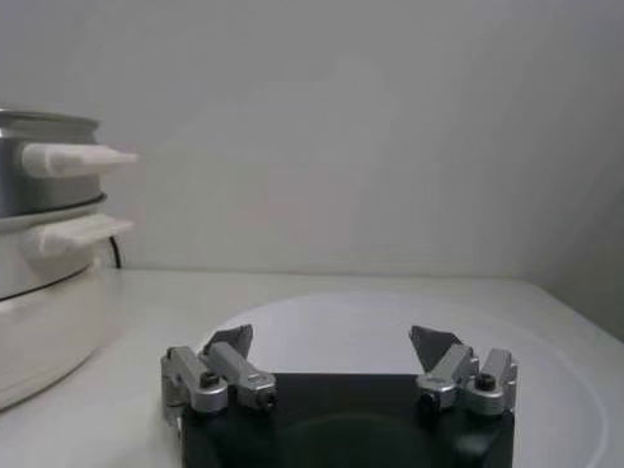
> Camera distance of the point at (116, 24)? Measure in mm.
609 millimetres
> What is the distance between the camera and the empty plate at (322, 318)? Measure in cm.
45.4 centimetres
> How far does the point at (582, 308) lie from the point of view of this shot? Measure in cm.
67.3 centimetres
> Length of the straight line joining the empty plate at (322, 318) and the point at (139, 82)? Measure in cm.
45.2 centimetres
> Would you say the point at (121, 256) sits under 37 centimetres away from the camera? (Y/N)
N
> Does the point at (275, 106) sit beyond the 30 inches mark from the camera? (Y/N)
N
